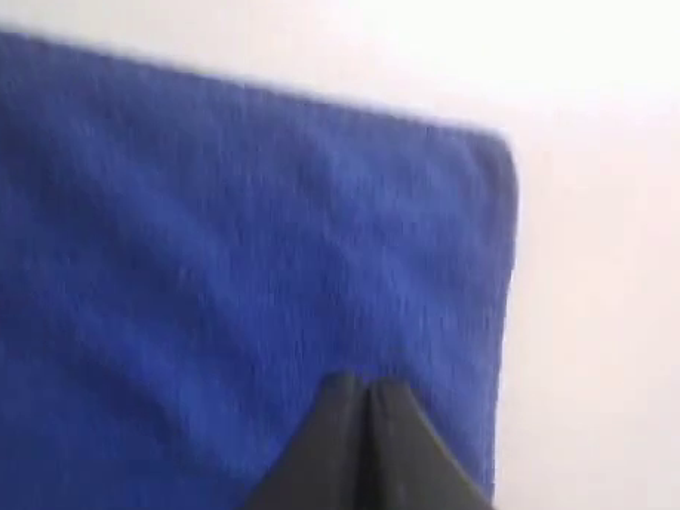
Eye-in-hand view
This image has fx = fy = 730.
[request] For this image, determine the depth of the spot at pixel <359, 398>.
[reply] 4.2 inches.
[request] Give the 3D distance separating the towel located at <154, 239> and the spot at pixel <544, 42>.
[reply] 5.2 inches.
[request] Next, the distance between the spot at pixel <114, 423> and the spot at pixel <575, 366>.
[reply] 5.4 inches.
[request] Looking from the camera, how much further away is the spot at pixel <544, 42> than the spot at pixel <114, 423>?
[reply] 2.0 inches.
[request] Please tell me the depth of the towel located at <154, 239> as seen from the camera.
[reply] 6.9 inches.
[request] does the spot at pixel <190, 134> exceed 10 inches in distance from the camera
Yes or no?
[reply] No.
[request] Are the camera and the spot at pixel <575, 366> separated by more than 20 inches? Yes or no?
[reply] No.
